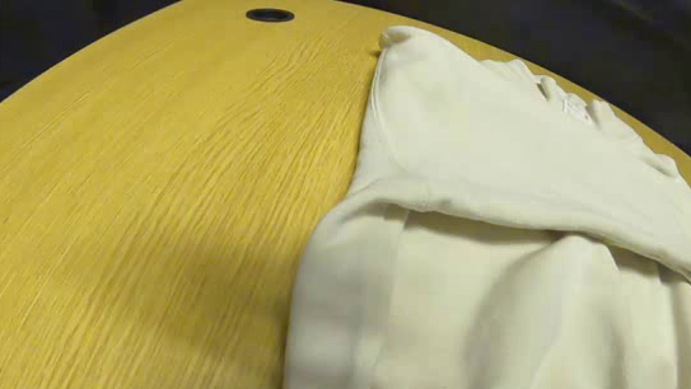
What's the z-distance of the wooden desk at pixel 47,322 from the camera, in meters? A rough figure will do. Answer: 0.13m
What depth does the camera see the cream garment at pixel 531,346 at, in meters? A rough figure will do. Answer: 0.14m
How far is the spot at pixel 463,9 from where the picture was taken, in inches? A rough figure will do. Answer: 20in
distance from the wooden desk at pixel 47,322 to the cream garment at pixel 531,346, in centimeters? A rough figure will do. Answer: 20cm
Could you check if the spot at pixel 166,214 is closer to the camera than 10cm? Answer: no
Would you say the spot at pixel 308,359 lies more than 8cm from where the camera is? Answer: yes
